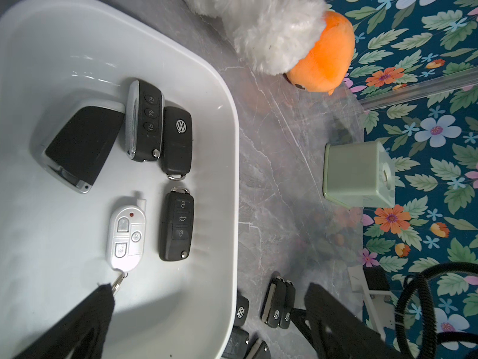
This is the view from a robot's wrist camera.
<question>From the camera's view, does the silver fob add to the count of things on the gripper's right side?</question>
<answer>no</answer>
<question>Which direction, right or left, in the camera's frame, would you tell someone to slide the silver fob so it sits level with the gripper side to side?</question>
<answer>right</answer>
